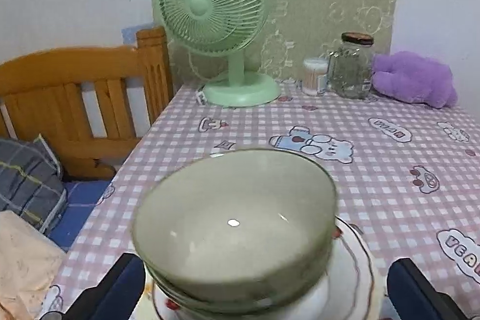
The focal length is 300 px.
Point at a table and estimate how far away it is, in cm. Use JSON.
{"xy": [384, 142], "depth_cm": 48.8}
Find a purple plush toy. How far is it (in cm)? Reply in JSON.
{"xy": [416, 79], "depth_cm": 60.6}
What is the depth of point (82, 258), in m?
0.28
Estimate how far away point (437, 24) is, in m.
0.61
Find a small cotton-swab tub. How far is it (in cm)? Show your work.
Position in the image: (315, 76)
Edge pixels: (313, 95), (315, 57)
Span in the image = √((315 - 313)² + (95 - 57)²) = 38 px
Physical span ≈ 8.2 cm
Depth = focal length × physical span / span in the image = 300 × 8.2 / 38 = 64.7 cm
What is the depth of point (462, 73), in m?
0.67
